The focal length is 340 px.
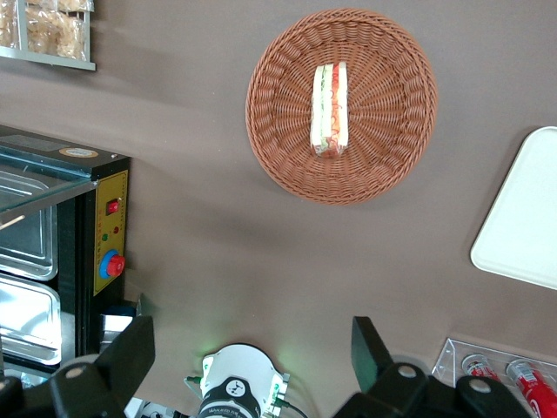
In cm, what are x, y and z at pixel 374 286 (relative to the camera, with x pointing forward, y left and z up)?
(66.8, -18.6, -14.3)

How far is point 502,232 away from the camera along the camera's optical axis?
1.966 ft

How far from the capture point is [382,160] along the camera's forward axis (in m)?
0.571

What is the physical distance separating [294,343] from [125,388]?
0.662m

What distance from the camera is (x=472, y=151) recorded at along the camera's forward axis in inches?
22.21

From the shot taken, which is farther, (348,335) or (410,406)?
(348,335)

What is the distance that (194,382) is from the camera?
781 mm

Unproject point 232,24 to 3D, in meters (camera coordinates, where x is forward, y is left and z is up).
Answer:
(0.552, 0.079, 0.311)

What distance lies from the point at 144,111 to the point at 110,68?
9.3 centimetres

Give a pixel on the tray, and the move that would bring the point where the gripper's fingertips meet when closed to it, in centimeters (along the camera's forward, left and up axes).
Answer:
[521,219], offset (42.4, -43.4, 4.3)

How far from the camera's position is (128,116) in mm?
624

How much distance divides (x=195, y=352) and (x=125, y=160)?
459 millimetres

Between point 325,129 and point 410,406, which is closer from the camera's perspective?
point 410,406

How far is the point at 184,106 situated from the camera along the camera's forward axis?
1.984 feet

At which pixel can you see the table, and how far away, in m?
(217, 252), 0.691 m

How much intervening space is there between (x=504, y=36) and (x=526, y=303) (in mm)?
476

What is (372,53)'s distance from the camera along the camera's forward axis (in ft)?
1.727

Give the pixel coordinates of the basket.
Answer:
(287,158)

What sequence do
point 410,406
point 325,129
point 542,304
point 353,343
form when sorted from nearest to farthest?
point 410,406 → point 353,343 → point 325,129 → point 542,304

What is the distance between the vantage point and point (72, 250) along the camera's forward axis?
580mm
